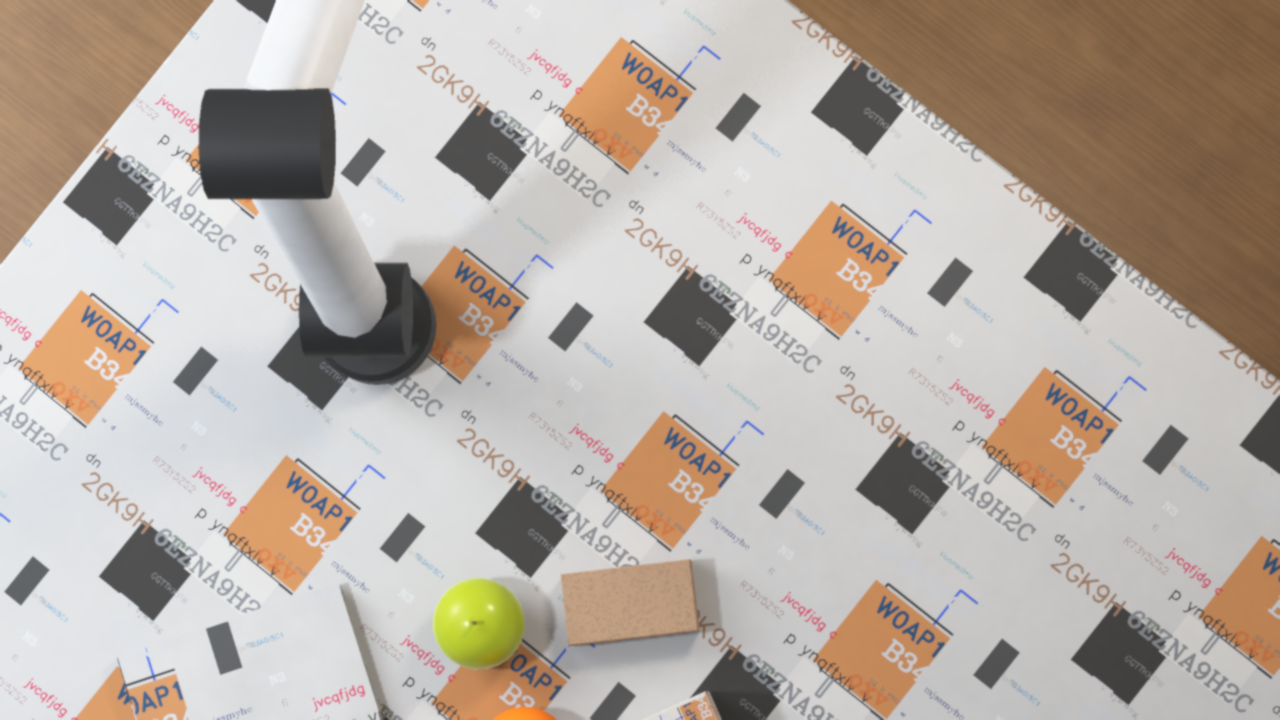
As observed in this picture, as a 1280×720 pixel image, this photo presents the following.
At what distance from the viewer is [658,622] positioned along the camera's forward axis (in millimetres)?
2277

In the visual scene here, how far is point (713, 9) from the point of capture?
2.339 m

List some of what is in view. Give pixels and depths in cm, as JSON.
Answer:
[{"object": "box", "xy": [630, 602], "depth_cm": 228.0}]

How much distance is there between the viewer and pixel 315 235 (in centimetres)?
198.2

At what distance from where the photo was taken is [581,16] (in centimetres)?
234.4

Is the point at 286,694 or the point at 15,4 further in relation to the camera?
the point at 15,4

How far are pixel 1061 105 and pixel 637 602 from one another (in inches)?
33.67

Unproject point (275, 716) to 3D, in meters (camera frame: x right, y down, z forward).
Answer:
(-0.243, 0.238, 2.298)

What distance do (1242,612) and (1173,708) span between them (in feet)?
0.257

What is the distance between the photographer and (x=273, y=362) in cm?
233.4

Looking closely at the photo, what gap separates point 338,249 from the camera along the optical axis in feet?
6.658

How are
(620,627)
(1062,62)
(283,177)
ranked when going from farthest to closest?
(1062,62)
(620,627)
(283,177)

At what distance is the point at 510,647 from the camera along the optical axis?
2266mm

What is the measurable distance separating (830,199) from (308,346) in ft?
1.222

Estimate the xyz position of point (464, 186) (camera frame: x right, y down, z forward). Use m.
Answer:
(-0.119, -0.118, 2.337)

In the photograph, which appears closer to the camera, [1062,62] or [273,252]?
[273,252]

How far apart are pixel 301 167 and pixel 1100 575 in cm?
69.8

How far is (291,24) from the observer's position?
1.893 meters
